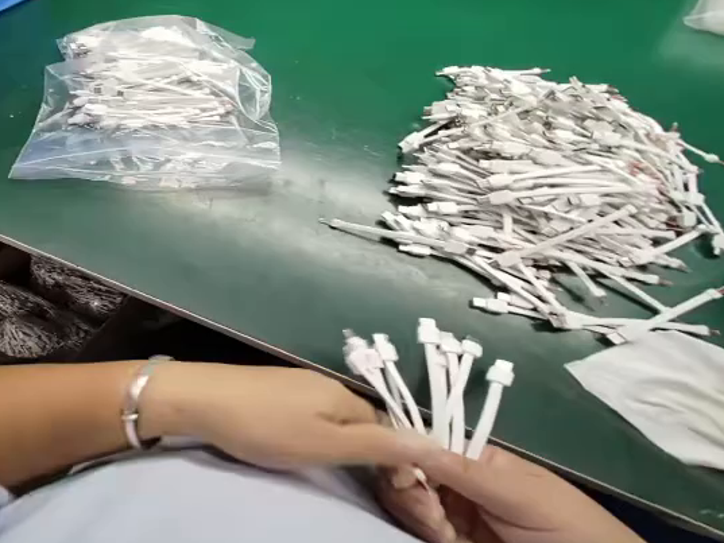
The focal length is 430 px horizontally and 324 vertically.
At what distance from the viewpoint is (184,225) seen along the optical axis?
101.7 centimetres

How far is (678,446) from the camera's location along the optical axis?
0.338m

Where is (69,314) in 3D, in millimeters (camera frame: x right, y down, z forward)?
(-577, 129, 751)

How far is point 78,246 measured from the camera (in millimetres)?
917

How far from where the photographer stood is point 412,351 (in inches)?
67.86

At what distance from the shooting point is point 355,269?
1287 millimetres

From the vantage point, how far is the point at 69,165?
0.292 metres

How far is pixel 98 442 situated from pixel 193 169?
0.886 ft

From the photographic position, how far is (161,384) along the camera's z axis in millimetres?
191

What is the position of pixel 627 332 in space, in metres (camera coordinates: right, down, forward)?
(0.156, 0.049, 0.368)

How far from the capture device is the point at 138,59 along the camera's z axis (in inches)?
14.29

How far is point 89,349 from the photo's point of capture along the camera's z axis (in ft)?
2.309

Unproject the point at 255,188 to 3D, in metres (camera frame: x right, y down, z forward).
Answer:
(-0.085, -0.094, 0.358)

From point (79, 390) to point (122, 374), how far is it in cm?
2.3
